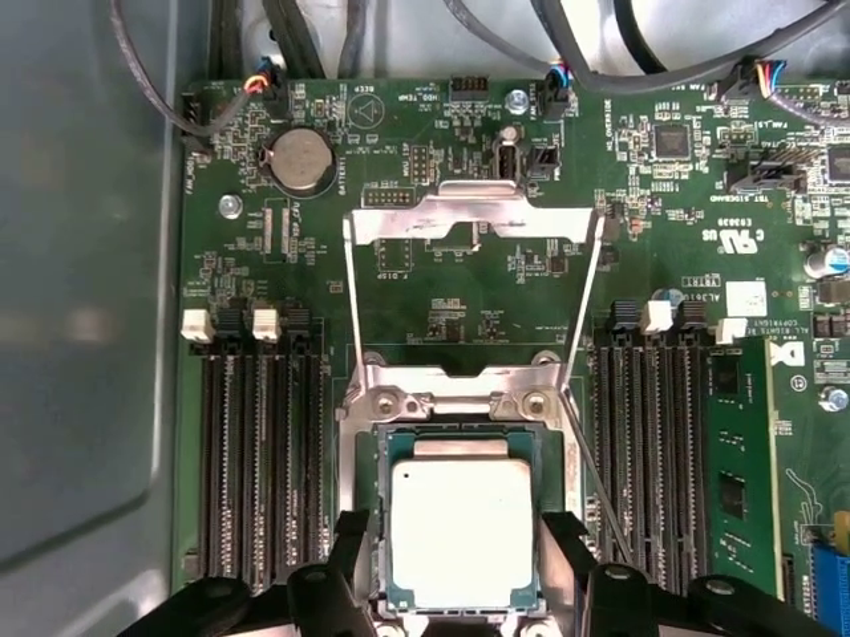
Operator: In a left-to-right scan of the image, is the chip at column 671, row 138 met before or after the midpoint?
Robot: after
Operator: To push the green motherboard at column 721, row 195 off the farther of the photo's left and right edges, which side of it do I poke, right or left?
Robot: right
